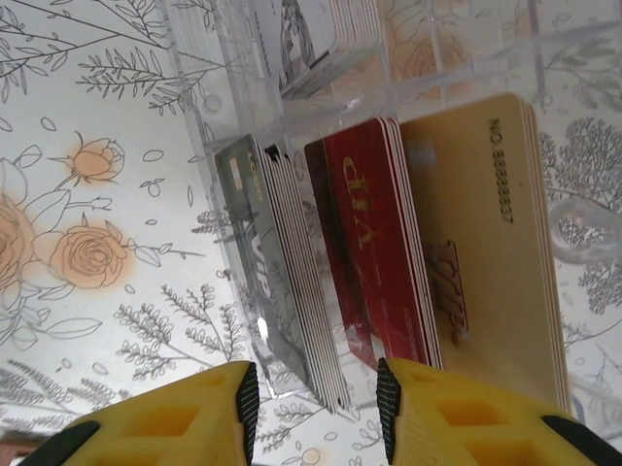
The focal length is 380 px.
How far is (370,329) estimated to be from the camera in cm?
13.2

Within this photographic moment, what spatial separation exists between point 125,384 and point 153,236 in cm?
6.7

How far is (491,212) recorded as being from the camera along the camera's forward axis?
9.3 centimetres

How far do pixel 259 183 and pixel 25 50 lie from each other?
110 mm

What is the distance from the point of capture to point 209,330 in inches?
6.64

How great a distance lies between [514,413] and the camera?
0.064 meters

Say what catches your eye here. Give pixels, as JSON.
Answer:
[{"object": "clear acrylic rack", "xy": [243, 58]}]

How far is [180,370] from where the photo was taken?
16.8cm

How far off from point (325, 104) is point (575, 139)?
13.5 centimetres

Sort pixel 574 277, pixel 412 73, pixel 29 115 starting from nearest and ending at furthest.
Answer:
pixel 29 115, pixel 412 73, pixel 574 277

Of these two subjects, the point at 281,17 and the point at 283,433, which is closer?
the point at 281,17

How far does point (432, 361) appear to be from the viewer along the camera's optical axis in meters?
0.106

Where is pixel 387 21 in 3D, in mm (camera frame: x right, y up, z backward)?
(33, 94, -168)

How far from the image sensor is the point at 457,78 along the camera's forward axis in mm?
178

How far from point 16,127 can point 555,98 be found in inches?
9.58

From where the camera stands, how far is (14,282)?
5.91 inches

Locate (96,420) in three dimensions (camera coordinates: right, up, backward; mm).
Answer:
(-37, -32, -64)

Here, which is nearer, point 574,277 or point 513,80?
point 513,80
